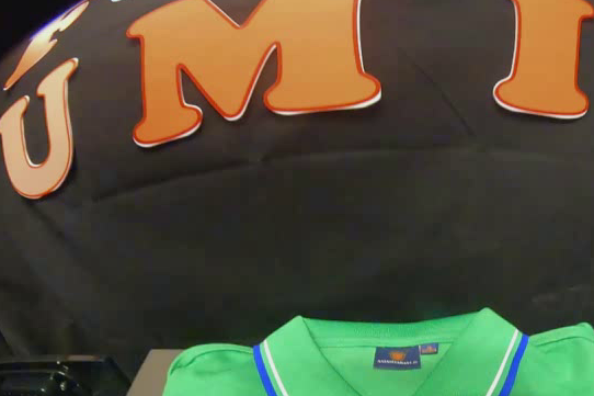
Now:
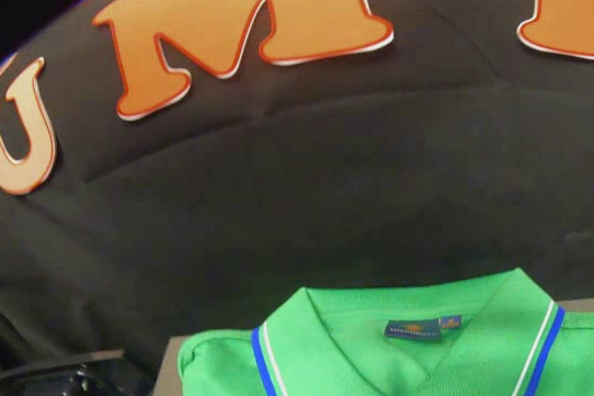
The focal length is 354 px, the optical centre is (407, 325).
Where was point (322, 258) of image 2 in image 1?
[299, 305]
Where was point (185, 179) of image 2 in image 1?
[183, 213]
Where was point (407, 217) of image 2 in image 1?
[381, 271]
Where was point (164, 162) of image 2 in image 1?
[167, 194]
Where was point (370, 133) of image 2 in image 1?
[354, 188]
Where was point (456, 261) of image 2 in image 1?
[425, 317]
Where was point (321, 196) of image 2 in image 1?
[304, 245]
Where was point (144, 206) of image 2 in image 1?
[141, 233]
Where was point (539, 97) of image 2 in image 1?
[511, 159]
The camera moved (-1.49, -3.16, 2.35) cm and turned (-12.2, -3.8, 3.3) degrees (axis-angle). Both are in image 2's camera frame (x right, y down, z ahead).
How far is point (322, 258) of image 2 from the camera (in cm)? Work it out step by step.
Match in image 1: (299, 305)
Lens distortion: too large to triangulate
Depth ≈ 59.5 cm
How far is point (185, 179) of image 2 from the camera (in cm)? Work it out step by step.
Match in image 1: (183, 213)
Lens distortion: too large to triangulate
Depth ≈ 41.2 cm
